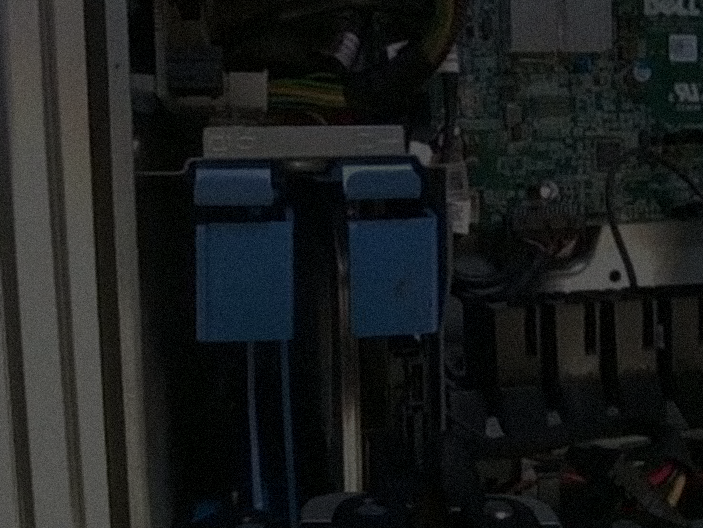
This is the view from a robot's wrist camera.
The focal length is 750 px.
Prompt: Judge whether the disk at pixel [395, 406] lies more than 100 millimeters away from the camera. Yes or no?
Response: Yes.

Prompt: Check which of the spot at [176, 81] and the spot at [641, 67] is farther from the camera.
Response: The spot at [641, 67].

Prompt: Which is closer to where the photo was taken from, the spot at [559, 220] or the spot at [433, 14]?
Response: The spot at [433, 14].

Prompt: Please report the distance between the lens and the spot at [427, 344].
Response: ~184 millimeters.

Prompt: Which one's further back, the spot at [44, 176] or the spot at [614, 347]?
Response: The spot at [44, 176].

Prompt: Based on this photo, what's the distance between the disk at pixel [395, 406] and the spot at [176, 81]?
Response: ~93 millimeters.

